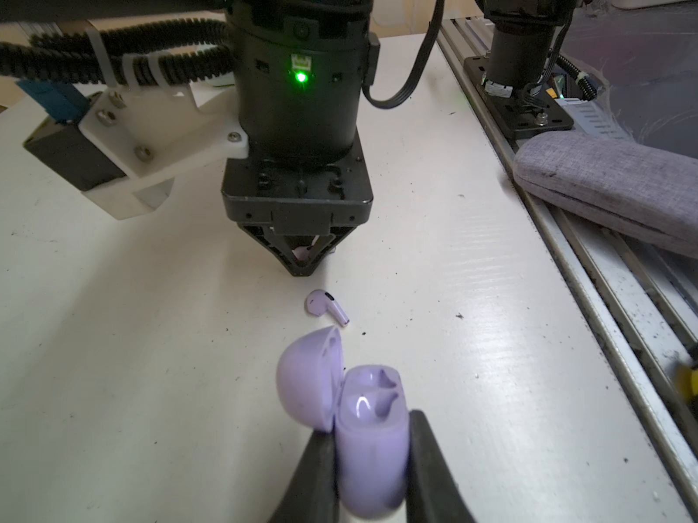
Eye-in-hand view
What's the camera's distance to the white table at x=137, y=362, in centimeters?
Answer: That's 20.6 cm.
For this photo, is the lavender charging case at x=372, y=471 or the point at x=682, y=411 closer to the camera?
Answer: The lavender charging case at x=372, y=471 is in front.
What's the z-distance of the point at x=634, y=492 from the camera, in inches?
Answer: Close to 4.9 in.
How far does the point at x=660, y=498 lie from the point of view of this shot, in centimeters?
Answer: Close to 12.2 cm.
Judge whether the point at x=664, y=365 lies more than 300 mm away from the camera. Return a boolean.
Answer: false
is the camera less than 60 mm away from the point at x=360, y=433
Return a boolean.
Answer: false
